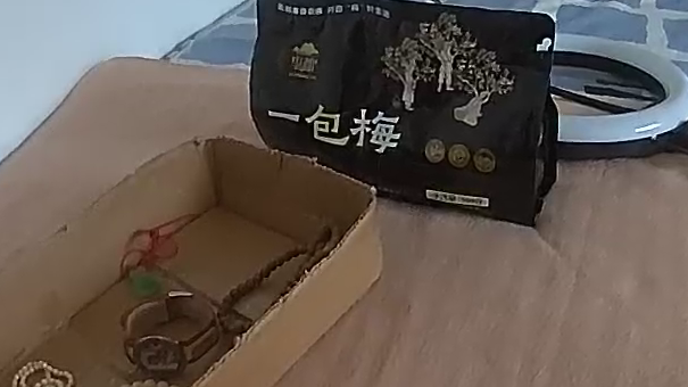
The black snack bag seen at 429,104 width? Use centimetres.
14.5 centimetres
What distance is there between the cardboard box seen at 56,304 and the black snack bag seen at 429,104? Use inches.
11.7 inches
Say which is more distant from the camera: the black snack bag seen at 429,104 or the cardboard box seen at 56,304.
The black snack bag
